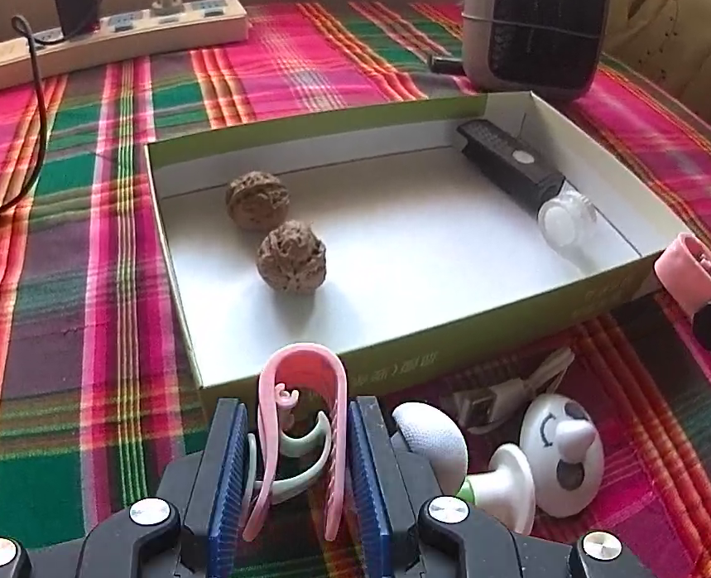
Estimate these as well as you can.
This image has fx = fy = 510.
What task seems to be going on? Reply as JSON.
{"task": "moving a pink clip with a gripper near an open box"}
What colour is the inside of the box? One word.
White
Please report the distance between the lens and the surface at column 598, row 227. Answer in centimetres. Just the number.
26.6
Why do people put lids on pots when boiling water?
A lid traps heat, so the water boils faster and uses less energy.
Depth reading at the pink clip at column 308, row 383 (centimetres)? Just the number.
12.6
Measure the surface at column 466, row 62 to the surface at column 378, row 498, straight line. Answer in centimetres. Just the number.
35.9
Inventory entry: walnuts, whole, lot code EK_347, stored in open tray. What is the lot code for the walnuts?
Lot code EK_347
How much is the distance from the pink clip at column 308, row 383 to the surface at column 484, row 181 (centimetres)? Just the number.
19.8
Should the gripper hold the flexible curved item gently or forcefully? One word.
Gently
